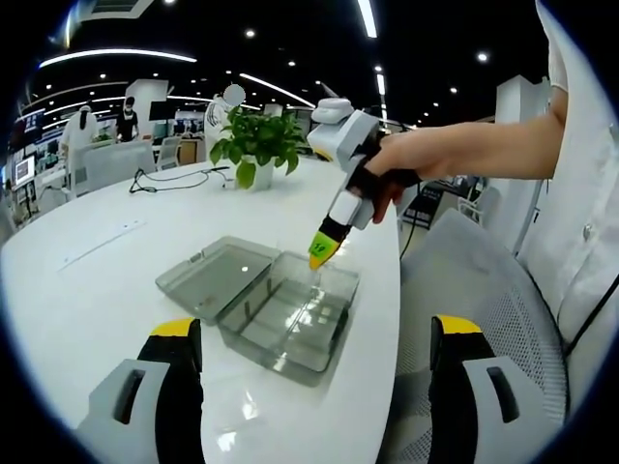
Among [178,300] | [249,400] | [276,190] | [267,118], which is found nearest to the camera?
[249,400]

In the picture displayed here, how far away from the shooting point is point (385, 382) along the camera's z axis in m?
0.167

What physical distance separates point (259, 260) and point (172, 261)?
0.161 metres

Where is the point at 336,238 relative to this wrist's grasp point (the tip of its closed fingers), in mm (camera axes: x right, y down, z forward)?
(19, -51, 91)

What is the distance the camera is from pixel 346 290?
0.916 feet

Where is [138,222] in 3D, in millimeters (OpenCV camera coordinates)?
(-434, -21, 367)

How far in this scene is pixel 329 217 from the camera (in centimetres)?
20.4

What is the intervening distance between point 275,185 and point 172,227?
0.491 metres

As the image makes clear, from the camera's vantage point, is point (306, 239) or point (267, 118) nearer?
point (306, 239)

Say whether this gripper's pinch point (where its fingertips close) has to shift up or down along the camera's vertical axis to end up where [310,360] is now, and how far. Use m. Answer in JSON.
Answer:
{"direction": "down", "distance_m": 0.081}

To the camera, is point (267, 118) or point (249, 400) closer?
point (249, 400)

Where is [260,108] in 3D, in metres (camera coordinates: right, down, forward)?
(-1.497, -3.437, 4.853)

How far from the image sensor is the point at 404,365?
0.643 feet

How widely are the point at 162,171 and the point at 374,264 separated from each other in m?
1.113

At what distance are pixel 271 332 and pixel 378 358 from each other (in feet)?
0.432

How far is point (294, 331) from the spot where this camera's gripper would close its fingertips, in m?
0.126

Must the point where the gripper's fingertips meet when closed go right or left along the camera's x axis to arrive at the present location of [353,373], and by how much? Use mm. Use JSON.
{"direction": "right", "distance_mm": 39}

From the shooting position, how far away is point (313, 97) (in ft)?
15.568

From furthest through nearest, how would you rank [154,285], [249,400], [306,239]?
[306,239]
[154,285]
[249,400]

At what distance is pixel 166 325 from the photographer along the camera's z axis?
0.244 ft

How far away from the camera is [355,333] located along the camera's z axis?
23.1cm

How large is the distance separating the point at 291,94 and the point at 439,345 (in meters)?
6.022

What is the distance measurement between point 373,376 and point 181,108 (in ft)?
19.780

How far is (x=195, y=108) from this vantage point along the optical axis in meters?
3.981

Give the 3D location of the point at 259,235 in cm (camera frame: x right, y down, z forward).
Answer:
(-11.4, 0.9, 41.9)

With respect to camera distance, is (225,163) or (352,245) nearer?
(352,245)

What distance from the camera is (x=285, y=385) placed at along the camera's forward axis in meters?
0.158
